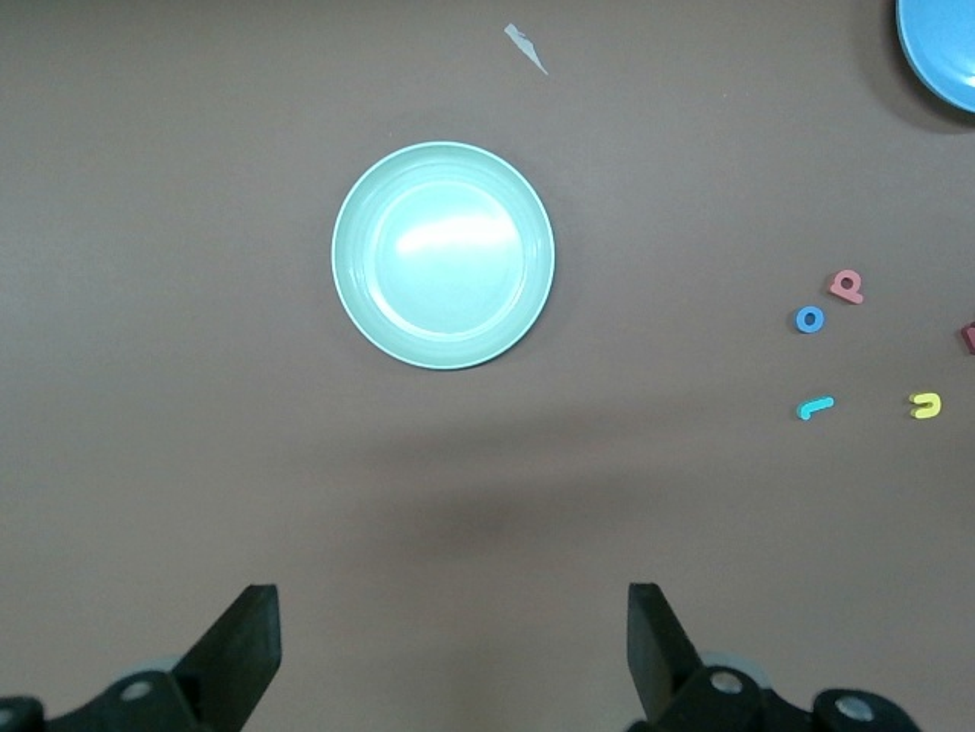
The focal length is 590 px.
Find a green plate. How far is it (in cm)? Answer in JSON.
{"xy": [442, 240], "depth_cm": 53.8}
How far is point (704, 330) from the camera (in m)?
0.55
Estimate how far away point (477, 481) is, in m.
0.57
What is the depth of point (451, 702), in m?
0.60
